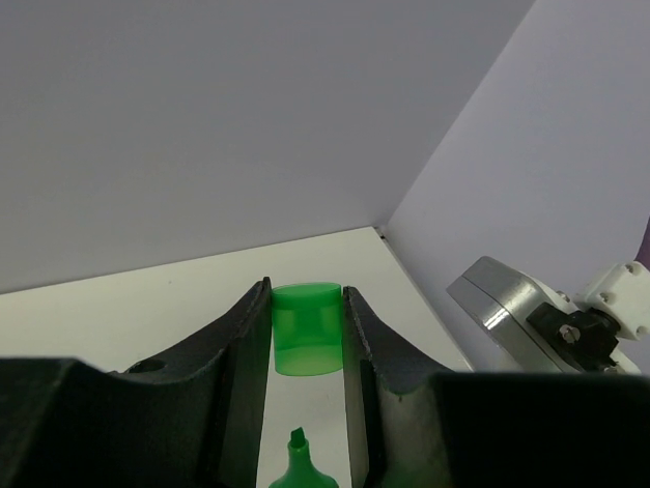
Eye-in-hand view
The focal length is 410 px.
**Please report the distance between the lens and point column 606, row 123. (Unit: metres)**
The camera is 0.551 metres from point column 606, row 123.

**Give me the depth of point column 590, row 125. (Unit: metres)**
Point column 590, row 125 sits about 0.567 metres away.

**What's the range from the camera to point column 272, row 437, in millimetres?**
The camera is 554 millimetres from point column 272, row 437.

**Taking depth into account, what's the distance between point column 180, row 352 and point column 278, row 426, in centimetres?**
I get 53.7 centimetres.

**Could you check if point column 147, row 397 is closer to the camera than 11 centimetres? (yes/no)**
Yes.

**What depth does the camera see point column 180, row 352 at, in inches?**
Point column 180, row 352 sits about 3.3 inches away.

